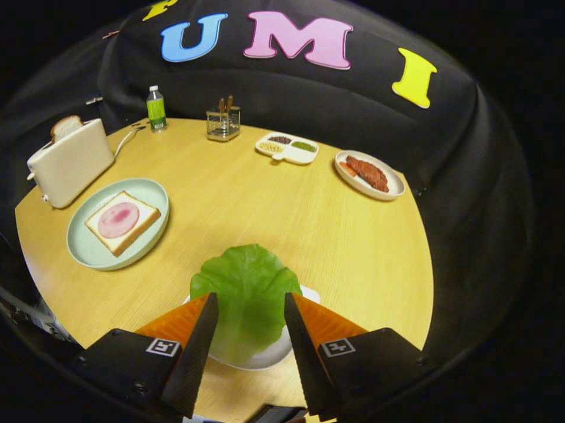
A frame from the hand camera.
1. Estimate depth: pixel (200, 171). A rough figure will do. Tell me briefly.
Depth: 38 centimetres.
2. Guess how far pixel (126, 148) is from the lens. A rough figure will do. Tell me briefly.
Depth: 42 centimetres.
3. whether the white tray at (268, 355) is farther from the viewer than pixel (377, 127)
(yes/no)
no
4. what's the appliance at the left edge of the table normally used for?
toasting bread
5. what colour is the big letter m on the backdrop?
the letter m is pink.
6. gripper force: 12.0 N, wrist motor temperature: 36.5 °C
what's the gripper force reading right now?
the gripper force is 12.0 N.
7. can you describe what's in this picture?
a two-fingered gripper is over a leafy green piece of lettuce on a wooden table, with a toaster, plates of food, a small bottle and a divided dish around it, and big colourful letters on a black backdrop behind.
